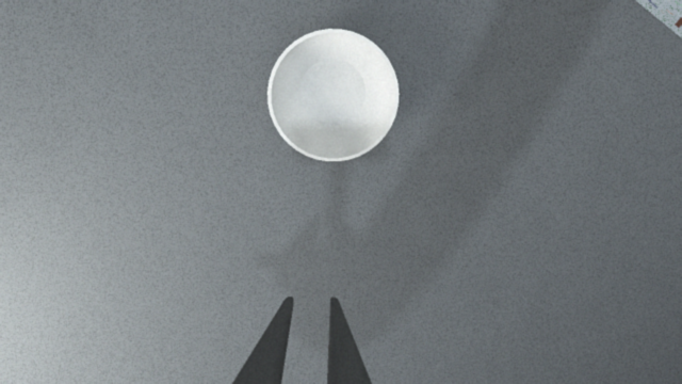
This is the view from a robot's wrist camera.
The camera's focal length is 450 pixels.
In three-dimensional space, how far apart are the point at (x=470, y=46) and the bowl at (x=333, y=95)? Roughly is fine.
Approximately 14 cm.
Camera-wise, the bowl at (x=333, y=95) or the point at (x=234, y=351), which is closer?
The bowl at (x=333, y=95).
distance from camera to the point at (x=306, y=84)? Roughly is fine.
Approximately 44 cm.
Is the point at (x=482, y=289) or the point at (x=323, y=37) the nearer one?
The point at (x=323, y=37).
